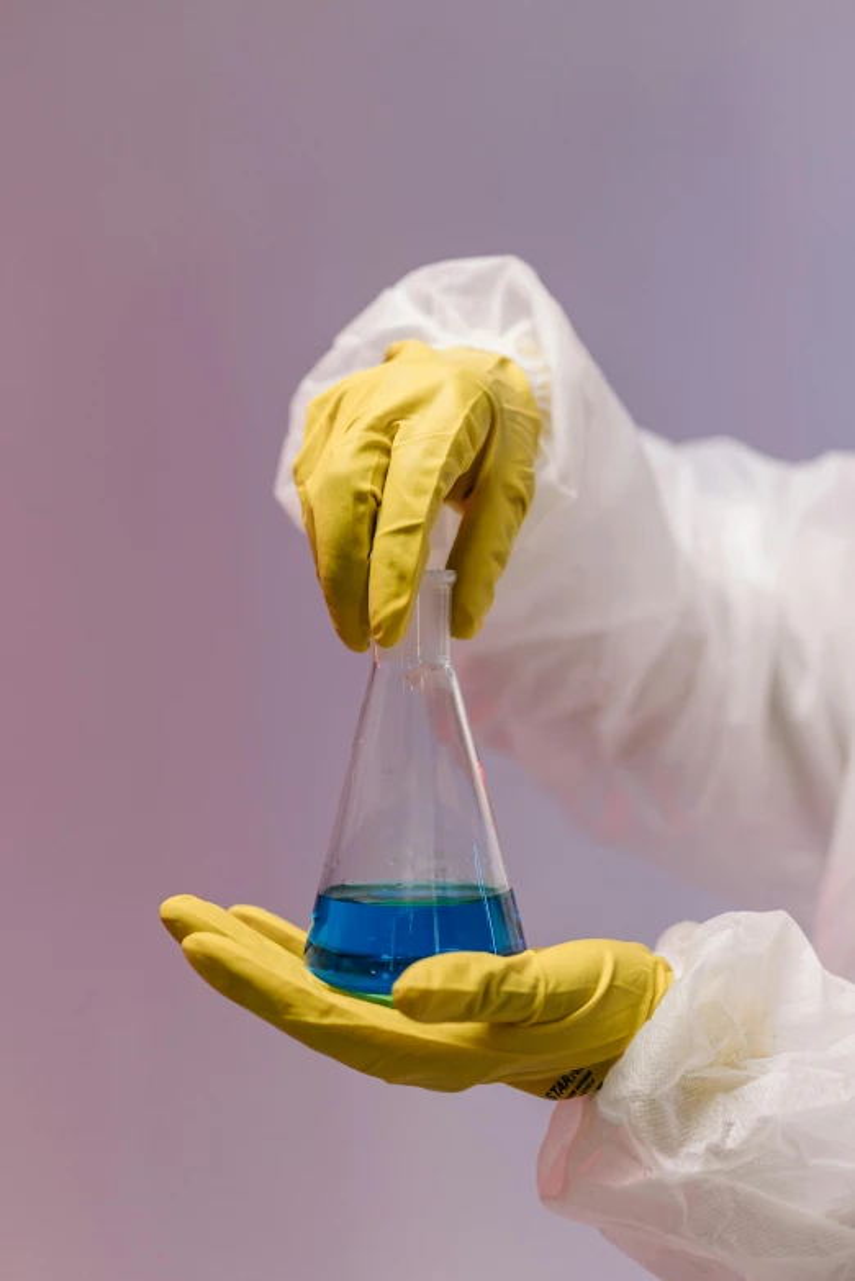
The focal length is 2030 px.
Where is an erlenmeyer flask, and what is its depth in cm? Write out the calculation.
Position in the image: (411, 823)
Edges: (389, 996), (434, 570)
Apparent span = √((434 − 389)² + (996 − 570)²) = 428 px
Actual span ≈ 15.5 cm
Distance = focal length × actual span / apparent span = 2030 × 15.5 / 428 = 73.5 cm
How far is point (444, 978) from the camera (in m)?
0.655
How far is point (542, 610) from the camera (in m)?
1.082
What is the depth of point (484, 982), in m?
0.673
